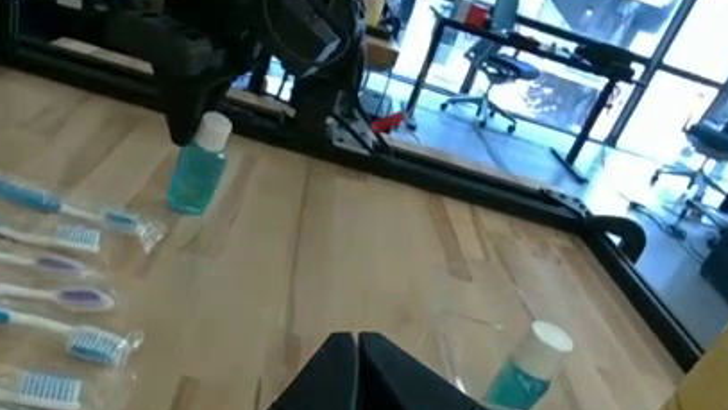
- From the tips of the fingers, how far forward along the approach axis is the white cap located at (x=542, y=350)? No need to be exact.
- It's 15 centimetres.
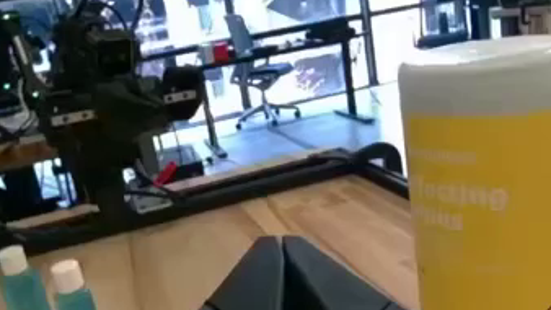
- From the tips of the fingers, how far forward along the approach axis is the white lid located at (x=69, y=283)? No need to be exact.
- It's 27 centimetres.
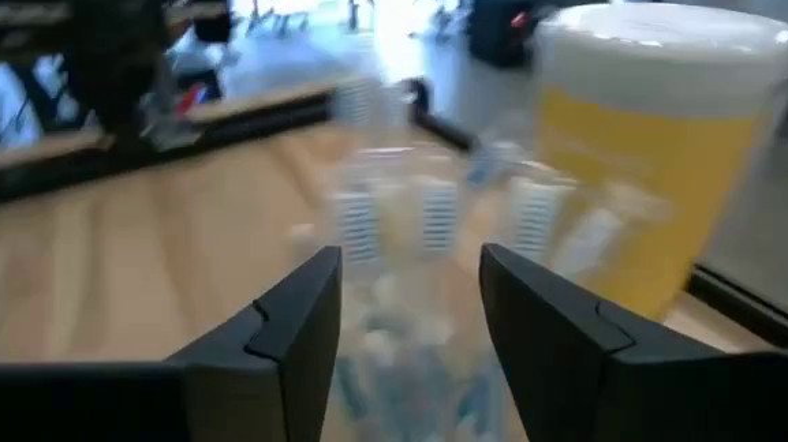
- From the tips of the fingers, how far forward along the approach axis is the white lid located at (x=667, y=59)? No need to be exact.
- It's 9 centimetres.
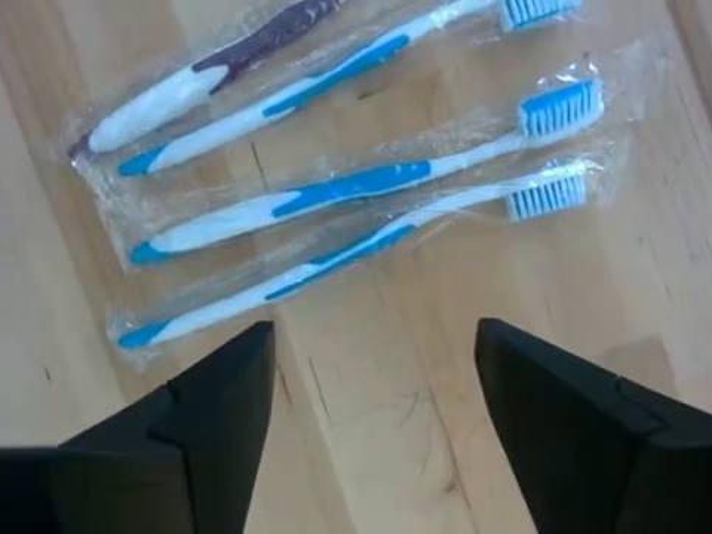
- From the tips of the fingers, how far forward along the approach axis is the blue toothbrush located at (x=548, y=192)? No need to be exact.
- It's 7 centimetres.
